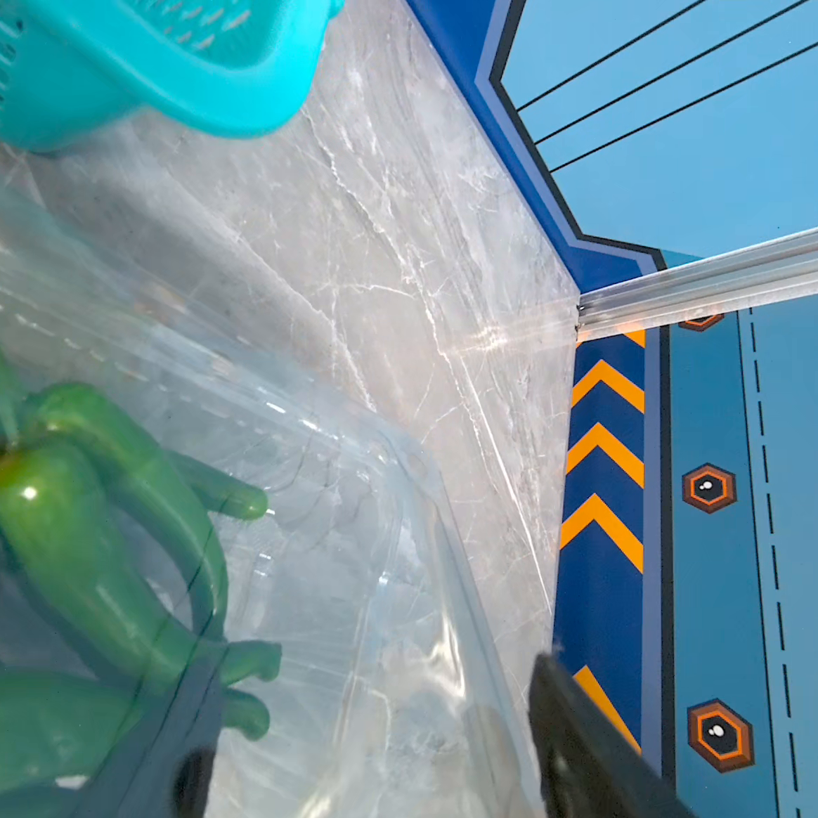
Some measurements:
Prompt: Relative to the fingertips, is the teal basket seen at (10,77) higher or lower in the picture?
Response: higher

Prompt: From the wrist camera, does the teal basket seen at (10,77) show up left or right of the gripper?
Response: left

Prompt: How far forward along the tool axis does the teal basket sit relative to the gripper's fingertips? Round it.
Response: around 0.09 m

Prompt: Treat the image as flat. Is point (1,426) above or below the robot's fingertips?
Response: above

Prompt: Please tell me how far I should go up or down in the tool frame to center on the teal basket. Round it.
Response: 0.11 m up

